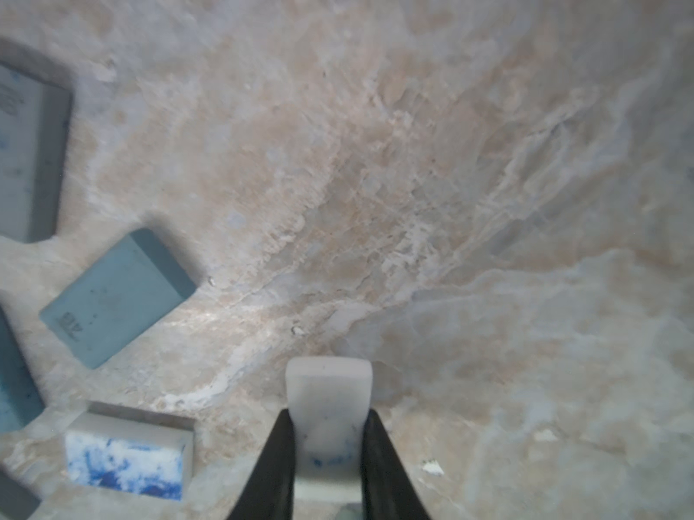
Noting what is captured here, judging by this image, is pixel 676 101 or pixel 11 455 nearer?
pixel 676 101

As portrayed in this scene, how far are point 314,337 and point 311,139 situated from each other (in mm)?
61

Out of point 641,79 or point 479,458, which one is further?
point 479,458

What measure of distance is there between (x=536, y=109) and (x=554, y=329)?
0.215 ft

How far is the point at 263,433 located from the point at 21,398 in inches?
3.53

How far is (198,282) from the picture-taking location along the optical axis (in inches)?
3.80

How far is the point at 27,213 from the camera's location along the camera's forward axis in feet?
0.265

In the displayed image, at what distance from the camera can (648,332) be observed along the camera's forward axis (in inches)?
4.03

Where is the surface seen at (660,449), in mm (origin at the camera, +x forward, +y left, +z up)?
(114, -115, -65)

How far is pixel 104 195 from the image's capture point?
8.9 centimetres

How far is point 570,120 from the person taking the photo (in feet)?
0.281

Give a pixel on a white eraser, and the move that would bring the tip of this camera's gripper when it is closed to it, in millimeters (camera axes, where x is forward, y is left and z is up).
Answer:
(328, 383), offset (-12, 1, 18)

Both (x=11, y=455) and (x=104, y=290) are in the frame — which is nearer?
(x=104, y=290)

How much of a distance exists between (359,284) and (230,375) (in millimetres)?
58

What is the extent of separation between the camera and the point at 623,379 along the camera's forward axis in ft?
0.350

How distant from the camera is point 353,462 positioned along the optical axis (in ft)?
0.277

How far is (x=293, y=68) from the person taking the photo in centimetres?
8.1

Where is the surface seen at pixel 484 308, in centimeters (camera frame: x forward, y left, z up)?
(10.0, -4.5, -1.5)
